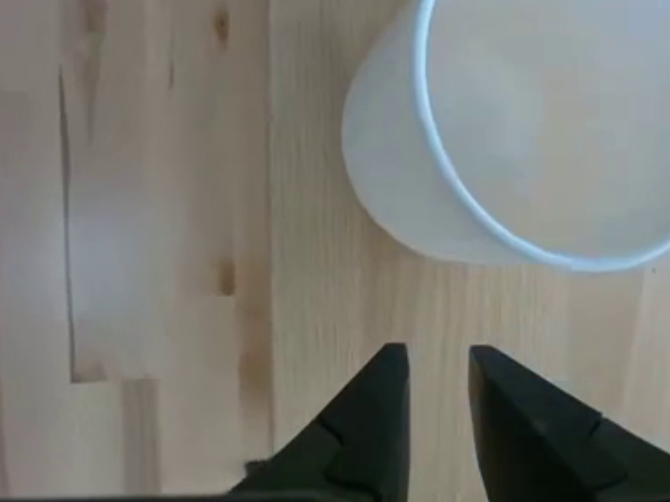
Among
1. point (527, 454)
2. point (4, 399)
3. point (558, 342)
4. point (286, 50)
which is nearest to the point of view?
point (527, 454)

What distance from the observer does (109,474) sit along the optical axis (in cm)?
32.6

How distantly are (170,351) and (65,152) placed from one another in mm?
120

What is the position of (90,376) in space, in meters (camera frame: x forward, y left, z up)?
(0.326, 0.131, -0.068)

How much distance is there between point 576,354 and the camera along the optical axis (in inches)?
8.88

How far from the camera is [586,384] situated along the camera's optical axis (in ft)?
0.74

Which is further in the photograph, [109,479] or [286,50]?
[109,479]

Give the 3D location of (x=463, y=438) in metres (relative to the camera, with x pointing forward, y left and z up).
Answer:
(0.215, -0.049, -0.072)

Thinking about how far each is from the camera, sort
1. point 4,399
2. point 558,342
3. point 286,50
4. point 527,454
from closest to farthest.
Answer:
1. point 527,454
2. point 286,50
3. point 558,342
4. point 4,399

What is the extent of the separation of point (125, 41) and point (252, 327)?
17.2 centimetres

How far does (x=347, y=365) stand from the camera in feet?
0.68

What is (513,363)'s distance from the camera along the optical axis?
9.3 cm

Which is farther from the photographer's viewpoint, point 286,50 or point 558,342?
point 558,342

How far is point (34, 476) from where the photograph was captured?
319 mm

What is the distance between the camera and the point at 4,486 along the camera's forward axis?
0.32m

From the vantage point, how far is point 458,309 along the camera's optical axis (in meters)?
0.21

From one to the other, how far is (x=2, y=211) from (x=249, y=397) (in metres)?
0.16

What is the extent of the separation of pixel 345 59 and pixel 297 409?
123 millimetres

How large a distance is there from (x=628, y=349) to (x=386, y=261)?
113 mm

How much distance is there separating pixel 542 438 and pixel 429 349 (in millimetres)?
144

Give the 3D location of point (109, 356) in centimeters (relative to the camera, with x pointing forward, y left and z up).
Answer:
(32.8, 12.1, -5.8)

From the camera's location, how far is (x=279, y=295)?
0.662 feet

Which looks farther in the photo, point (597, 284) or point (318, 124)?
point (597, 284)
